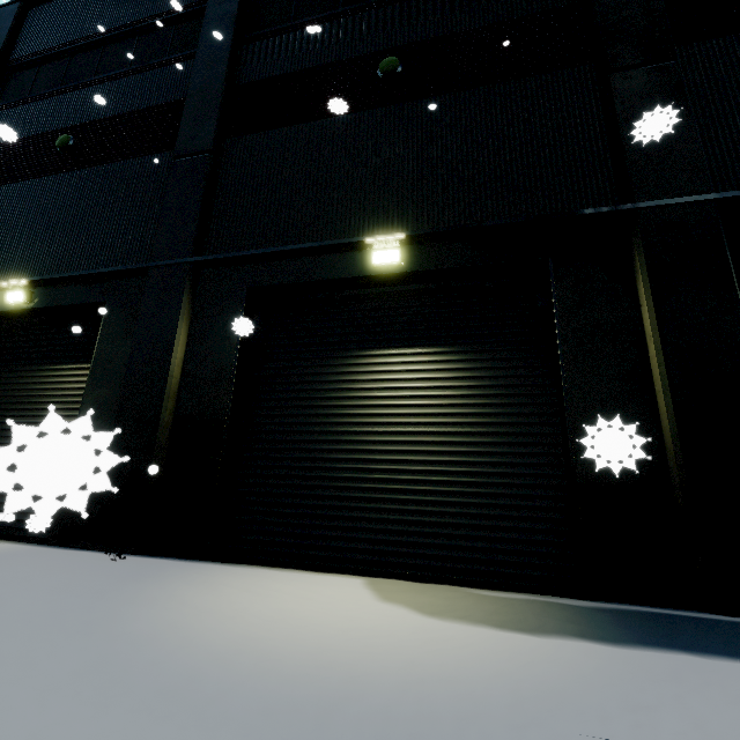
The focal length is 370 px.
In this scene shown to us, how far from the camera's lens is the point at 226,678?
229cm

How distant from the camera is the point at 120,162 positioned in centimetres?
835

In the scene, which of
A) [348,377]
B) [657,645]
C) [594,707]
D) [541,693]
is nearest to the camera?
[594,707]

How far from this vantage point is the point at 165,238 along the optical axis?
23.1 ft

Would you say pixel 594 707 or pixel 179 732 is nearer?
pixel 179 732

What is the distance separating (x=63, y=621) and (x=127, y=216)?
758 cm

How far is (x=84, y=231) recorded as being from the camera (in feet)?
26.2

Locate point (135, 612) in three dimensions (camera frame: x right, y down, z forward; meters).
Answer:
(-2.07, 2.14, 3.27)

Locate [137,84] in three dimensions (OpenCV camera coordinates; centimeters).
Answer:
(-569, -696, 903)

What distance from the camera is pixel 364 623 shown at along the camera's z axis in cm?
320

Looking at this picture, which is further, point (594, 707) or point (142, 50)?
point (142, 50)

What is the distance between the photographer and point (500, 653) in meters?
2.73

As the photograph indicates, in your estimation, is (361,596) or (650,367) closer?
(361,596)

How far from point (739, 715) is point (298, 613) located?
3031 mm

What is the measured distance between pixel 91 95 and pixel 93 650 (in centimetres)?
1232

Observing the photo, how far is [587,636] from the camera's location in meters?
3.09

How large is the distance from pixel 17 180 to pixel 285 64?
23.7 ft

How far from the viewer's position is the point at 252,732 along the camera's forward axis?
1837mm

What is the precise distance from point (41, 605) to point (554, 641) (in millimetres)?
4467

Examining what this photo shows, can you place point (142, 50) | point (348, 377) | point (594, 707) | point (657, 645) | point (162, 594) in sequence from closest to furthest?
point (594, 707)
point (657, 645)
point (162, 594)
point (348, 377)
point (142, 50)

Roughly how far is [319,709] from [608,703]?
1.67 m

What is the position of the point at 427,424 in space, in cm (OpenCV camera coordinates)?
(85, 81, 547)

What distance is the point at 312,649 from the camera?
2711mm
